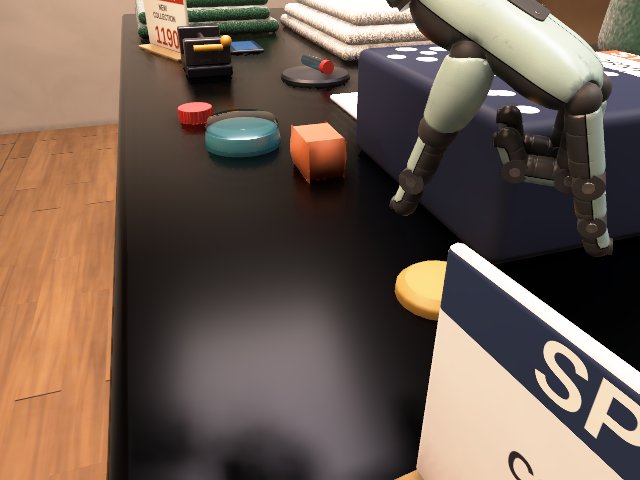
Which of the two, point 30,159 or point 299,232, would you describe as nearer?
point 299,232

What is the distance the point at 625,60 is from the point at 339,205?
1.891 feet

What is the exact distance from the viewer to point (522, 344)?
17.4cm

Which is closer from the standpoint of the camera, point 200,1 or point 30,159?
point 200,1

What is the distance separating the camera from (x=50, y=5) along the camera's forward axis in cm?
284.8

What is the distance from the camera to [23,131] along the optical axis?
3113 mm

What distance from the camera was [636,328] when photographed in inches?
15.03

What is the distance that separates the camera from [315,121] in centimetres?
80.3

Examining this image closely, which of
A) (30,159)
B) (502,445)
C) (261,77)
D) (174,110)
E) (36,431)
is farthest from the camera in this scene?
(30,159)

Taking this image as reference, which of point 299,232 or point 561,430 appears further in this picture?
point 299,232

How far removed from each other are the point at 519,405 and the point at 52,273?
1.930m

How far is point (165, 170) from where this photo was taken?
63.7 cm

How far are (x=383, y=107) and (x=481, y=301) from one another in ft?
1.444

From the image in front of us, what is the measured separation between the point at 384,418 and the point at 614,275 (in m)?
0.261

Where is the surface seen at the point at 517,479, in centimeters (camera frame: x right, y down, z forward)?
(7.4, 8.9, 19.3)

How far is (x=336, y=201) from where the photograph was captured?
1.847ft

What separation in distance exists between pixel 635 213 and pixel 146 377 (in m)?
0.436

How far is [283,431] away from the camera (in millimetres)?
303

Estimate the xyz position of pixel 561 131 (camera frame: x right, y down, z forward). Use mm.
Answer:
(137, -62, 293)

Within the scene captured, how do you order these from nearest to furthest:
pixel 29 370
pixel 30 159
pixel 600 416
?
pixel 600 416
pixel 29 370
pixel 30 159

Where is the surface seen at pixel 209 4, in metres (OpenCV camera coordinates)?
(-0.313, -0.667, 1.462)

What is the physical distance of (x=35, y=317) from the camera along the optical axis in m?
1.614

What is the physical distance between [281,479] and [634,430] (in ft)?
0.619
